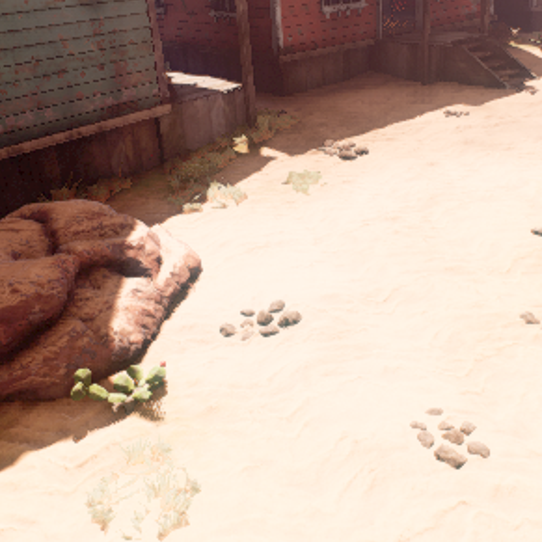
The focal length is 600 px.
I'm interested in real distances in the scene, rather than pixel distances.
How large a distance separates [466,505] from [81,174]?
745cm

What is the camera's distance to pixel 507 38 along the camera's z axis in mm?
16211

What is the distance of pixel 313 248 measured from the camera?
6940mm

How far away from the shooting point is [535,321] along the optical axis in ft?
17.4

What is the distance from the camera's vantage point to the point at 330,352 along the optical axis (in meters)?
5.12

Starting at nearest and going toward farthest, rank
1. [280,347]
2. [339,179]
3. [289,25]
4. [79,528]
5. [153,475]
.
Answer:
[79,528], [153,475], [280,347], [339,179], [289,25]

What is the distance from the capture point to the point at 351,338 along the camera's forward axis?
5.32m

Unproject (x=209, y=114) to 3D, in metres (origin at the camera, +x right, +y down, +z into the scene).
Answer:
(-1.09, -2.82, 10.34)

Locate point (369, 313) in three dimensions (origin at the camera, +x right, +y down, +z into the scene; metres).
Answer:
(0.93, 0.37, 5.67)

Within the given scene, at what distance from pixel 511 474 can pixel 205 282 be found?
12.2ft

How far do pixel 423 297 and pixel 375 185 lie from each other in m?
2.98

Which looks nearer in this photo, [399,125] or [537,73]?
[399,125]

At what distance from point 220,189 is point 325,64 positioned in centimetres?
704

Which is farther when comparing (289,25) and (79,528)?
(289,25)

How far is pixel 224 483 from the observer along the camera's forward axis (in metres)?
3.72

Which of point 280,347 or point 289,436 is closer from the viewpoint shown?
point 289,436

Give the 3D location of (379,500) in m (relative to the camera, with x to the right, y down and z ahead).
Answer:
(0.61, 1.26, 3.52)

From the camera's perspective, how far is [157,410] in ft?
14.8

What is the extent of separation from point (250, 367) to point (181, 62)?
46.3ft

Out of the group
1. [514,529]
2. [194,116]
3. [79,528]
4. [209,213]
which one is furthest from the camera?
[194,116]

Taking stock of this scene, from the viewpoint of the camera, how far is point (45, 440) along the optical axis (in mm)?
4301

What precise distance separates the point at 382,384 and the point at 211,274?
2.66m

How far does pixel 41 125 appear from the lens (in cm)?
828
